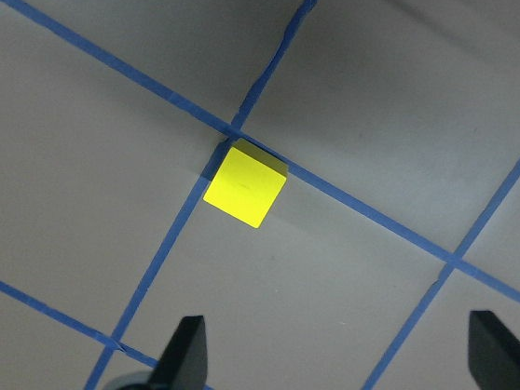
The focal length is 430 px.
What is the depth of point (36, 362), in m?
0.423
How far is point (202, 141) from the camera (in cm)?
38.1
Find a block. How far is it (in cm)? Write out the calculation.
Pixel: (249, 180)
Endpoints: (220, 167), (275, 198)
Size in the image = √((275 − 220)² + (198 − 167)²) = 63 px
Real size ≈ 4.9 cm
Depth = focal length × real size / size in the image = 430 × 4.9 / 63 = 33.4 cm
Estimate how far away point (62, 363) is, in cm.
42.4
